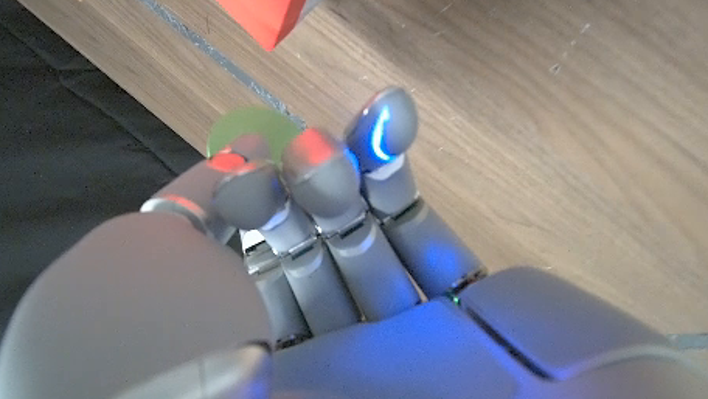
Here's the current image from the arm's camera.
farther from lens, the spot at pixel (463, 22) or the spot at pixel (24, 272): the spot at pixel (24, 272)
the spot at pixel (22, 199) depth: 19.0 inches
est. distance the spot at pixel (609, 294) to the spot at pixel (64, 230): 27.6 inches
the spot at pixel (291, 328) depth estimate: 4.1 inches
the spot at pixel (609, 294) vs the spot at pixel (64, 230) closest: the spot at pixel (609, 294)
